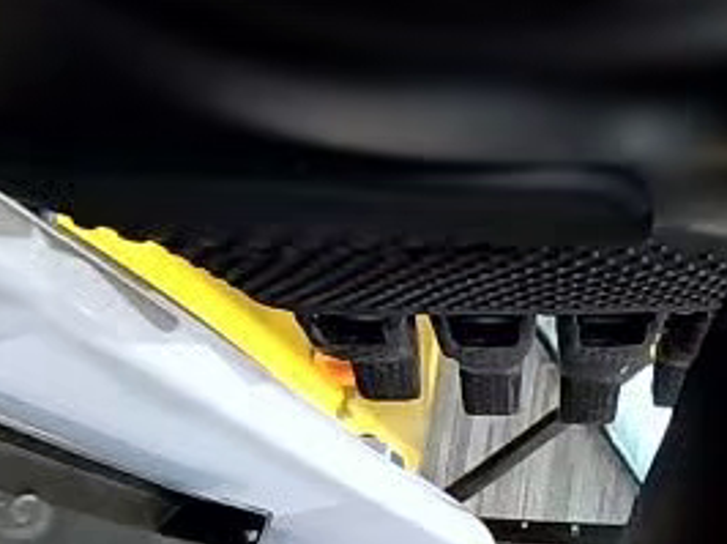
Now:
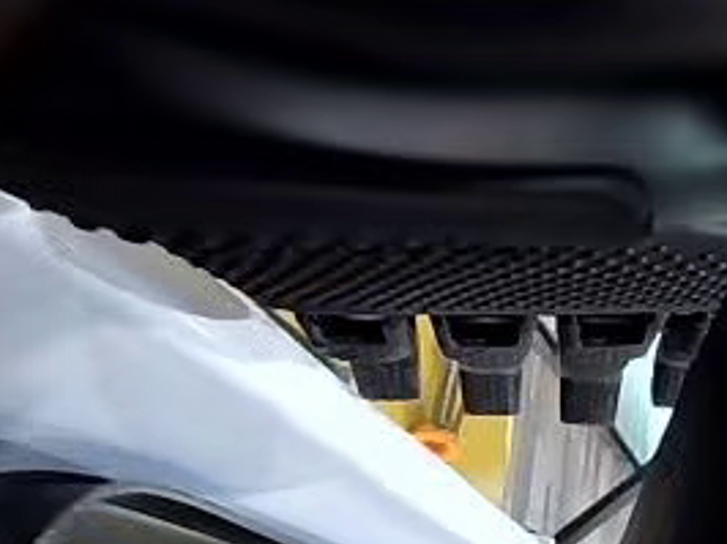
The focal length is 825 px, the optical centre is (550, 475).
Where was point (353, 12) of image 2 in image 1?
on the gripper
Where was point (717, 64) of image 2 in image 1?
on the gripper
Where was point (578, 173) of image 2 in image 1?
on the gripper
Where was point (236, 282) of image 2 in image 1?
on the gripper
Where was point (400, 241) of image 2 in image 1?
on the gripper
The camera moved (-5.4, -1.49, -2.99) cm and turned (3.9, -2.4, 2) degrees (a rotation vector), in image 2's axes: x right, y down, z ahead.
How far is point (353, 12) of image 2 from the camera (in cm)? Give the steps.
In image 1: it moves with the camera, so can't triangulate
Depth ~ 5.1 cm
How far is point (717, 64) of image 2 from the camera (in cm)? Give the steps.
In image 1: it moves with the camera, so can't triangulate
Depth ~ 5.2 cm
